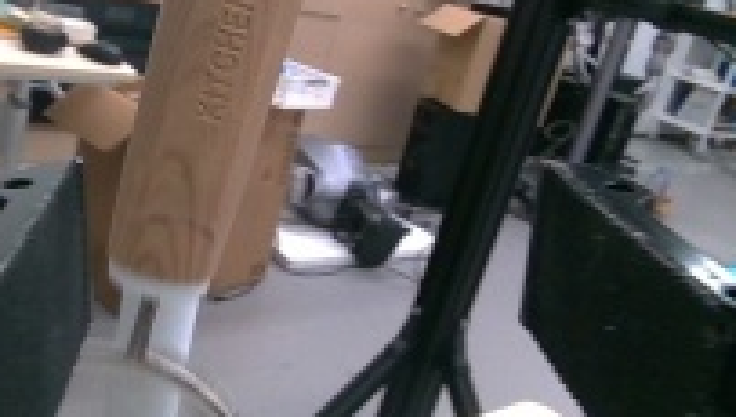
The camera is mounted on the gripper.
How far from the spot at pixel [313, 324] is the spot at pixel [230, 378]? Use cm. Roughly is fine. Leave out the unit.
41
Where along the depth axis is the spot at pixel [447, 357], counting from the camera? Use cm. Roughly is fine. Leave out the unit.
148
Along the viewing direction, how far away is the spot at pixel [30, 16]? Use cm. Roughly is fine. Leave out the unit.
155
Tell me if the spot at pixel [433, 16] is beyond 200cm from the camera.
Yes
